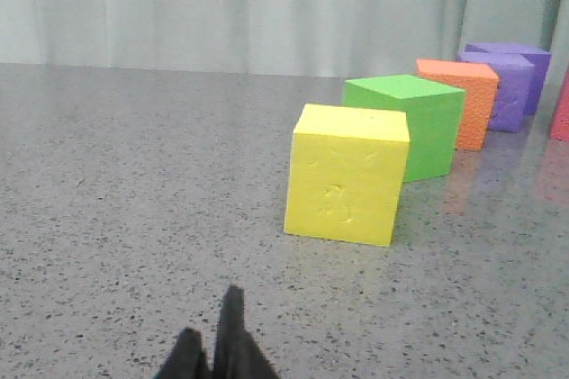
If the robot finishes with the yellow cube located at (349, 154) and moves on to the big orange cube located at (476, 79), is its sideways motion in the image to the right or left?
Right
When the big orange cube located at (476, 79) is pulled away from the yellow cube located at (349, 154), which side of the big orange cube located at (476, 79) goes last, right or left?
Left
